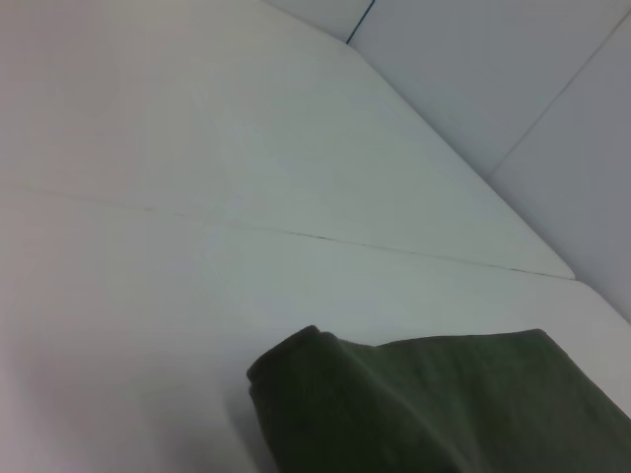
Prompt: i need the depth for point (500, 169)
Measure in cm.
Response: 88.0 cm.

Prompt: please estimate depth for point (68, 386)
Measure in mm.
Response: 219 mm.

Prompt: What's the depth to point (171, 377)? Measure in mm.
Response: 249 mm.

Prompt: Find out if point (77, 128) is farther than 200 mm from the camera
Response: Yep.

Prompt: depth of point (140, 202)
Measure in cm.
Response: 33.5 cm.

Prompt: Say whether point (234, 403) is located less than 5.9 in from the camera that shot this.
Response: Nope.

